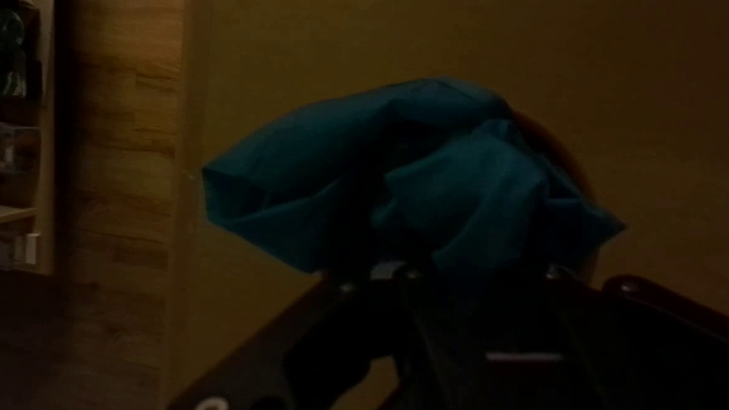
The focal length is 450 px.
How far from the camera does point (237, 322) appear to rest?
1.069 feet

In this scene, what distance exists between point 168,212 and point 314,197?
1.11 m

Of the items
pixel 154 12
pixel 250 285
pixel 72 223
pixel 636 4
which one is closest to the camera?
pixel 636 4

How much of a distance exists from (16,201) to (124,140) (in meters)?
0.26

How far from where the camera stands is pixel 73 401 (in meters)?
1.29

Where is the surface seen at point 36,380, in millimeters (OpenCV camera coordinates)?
(-922, 493, 1295)

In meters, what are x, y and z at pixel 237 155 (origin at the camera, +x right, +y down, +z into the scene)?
(-0.047, -0.018, 0.170)

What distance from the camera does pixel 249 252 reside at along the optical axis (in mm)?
315

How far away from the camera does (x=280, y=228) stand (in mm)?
158

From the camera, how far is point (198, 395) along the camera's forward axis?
0.08 m

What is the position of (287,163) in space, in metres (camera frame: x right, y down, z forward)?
(-0.027, -0.014, 0.157)

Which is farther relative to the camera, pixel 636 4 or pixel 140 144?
pixel 140 144

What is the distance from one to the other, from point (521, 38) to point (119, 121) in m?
1.11

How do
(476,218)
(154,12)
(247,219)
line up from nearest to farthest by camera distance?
(476,218) → (247,219) → (154,12)

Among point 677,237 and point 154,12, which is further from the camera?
point 154,12

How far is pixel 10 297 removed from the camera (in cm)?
126.4

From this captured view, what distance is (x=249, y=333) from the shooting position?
326 millimetres

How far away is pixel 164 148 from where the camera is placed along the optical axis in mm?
1127

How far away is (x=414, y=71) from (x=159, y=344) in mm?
1193

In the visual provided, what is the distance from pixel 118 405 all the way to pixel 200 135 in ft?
4.16

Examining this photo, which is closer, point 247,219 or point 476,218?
point 476,218

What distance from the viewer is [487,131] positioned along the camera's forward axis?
5.51 inches
